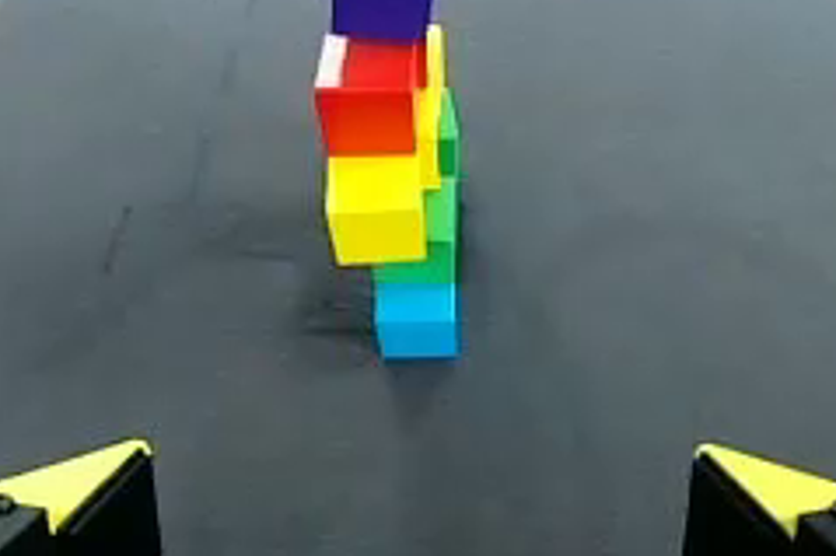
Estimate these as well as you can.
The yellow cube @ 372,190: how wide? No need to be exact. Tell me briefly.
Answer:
Roughly 1 inch.
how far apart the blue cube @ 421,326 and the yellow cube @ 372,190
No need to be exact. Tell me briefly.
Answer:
Around 3 inches, point to point.
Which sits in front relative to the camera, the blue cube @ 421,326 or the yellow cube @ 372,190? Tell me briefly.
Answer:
The yellow cube.
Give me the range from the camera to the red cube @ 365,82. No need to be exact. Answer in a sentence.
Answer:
It's 9 inches away.
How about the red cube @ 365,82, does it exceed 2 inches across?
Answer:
No.
